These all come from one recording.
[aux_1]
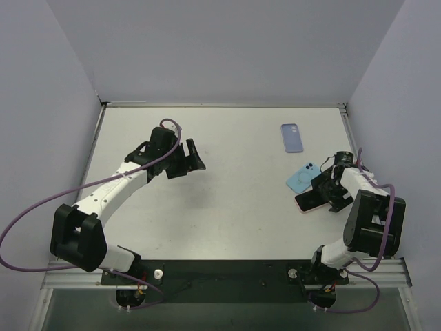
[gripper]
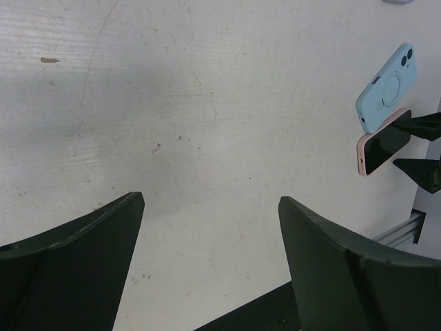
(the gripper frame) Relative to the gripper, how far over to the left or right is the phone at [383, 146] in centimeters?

Right by 29.3 cm

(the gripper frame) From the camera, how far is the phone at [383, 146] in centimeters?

47.7 cm

